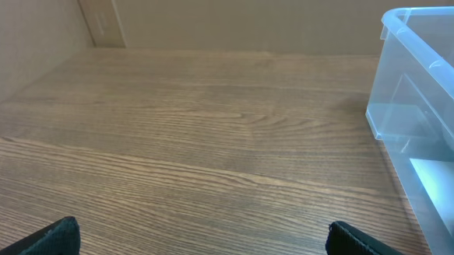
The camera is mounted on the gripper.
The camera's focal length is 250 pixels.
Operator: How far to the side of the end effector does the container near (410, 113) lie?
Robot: Right 20.4 cm.
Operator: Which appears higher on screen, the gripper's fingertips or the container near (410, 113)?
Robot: The container near (410, 113).
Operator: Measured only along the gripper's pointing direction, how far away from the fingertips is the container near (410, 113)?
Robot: Roughly 16.6 cm.
